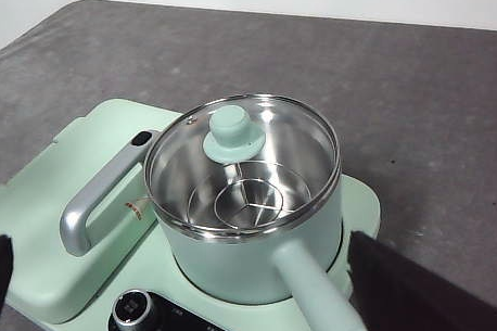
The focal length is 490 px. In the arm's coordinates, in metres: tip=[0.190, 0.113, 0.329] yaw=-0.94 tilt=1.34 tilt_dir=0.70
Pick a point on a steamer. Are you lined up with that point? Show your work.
Steamer: at (247, 232)
Where the gripper would land, going straight down: below the picture
Gap right in the picture ≈ 0.004 m
Gap up in the picture ≈ 0.151 m
Picture right, in the arm's axes = (cos(yaw), sin(yaw)) = (cos(-0.94), sin(-0.94)) = (0.590, -0.808)
Picture up, in the arm's axes = (-sin(yaw), cos(yaw)) = (0.808, 0.590)
Move = gap right × picture right + gap up × picture up = 0.004 × (0.590, -0.808) + 0.151 × (0.808, 0.590) = (0.124, 0.086) m
Goal = tip + move = (0.190, 0.113) + (0.124, 0.086) = (0.314, 0.199) m
Length of the move = √(0.124² + 0.086²) = 0.151 m
Lined up (within 0.02 m)? 0.151 ≥ 0.02, so no
